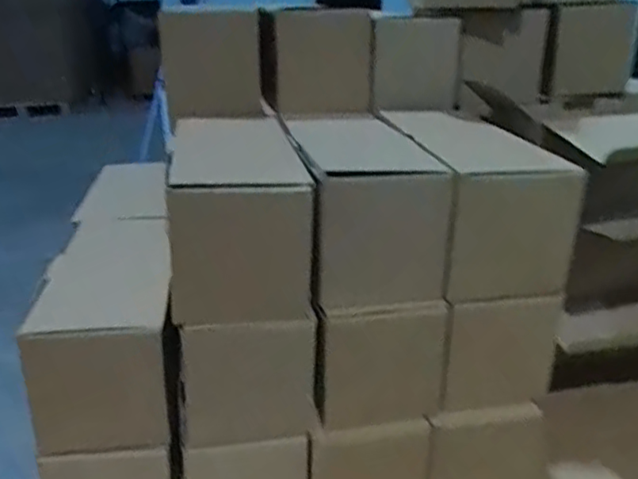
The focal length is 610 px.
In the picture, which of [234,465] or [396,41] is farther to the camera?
[396,41]

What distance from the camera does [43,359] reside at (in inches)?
15.70

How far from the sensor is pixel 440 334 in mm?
447

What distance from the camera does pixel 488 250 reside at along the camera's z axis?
424 mm

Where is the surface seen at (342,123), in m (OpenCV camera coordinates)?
(0.022, -0.106, 0.558)

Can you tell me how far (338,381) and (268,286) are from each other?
93 millimetres

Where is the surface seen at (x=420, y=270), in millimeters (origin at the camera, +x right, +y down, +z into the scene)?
(73, 22, 443)

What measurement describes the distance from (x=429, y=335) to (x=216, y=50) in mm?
285

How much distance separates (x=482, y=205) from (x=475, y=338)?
107mm

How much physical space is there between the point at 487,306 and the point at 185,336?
0.702ft

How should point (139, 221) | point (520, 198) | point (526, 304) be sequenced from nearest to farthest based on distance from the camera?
point (520, 198) < point (526, 304) < point (139, 221)

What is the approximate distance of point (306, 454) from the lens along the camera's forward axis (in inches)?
18.13

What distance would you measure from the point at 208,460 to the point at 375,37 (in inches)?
16.10

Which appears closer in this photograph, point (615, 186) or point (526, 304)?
point (526, 304)

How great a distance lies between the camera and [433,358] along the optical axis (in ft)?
1.491

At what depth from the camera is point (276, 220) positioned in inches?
17.01

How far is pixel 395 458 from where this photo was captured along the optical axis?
478 mm

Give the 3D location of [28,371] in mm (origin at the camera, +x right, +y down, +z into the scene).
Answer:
(-191, 87, 405)

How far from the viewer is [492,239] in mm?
420

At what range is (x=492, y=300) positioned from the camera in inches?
17.39

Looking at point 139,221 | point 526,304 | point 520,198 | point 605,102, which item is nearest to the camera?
point 520,198

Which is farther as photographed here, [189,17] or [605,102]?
[605,102]

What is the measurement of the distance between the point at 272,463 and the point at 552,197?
27.8cm
